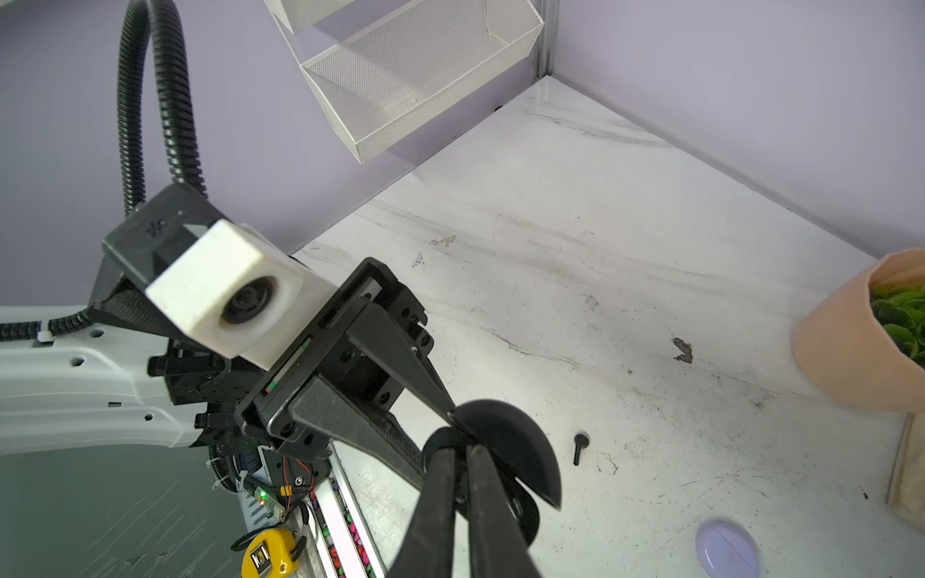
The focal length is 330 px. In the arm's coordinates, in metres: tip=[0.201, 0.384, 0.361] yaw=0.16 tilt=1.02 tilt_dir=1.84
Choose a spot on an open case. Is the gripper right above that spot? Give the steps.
Open case: at (506, 451)
Spot straight below the gripper: (505, 480)
Gap right in the image: about 0.015 m
Gap up in the image: about 0.004 m
Image right, in the arm's axes = (cos(yaw), sin(yaw)) = (cos(0.16), sin(0.16)) = (0.987, 0.159)
Image up, in the arm's axes = (-sin(yaw), cos(yaw)) = (-0.159, 0.987)
Move = gap right * image right + gap up * image up = 0.015 * (0.987, 0.159) + 0.004 * (-0.159, 0.987) = (0.014, 0.006) m
Target = tip + move = (0.201, 0.384) + (0.014, 0.006) = (0.215, 0.390) m
Length of the move = sqrt(0.014^2 + 0.006^2) = 0.015 m
Lined up (within 0.02 m)? 0.015 < 0.02, so yes
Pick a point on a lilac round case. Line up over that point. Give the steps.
Lilac round case: at (726, 550)
Spot straight below the gripper: (505, 480)
Gap right in the image: about 0.206 m
Gap up in the image: about -0.059 m
Image right, in the arm's axes = (cos(yaw), sin(yaw)) = (cos(0.16), sin(0.16)) = (0.987, 0.159)
Image up, in the arm's axes = (-sin(yaw), cos(yaw)) = (-0.159, 0.987)
Move = gap right * image right + gap up * image up = 0.206 * (0.987, 0.159) + (-0.059) * (-0.159, 0.987) = (0.213, -0.025) m
Target = tip + move = (0.201, 0.384) + (0.213, -0.025) = (0.414, 0.359) m
Length of the move = sqrt(0.213^2 + (-0.025)^2) = 0.214 m
Lined up to begin with (within 0.02 m)? 0.214 >= 0.02, so no
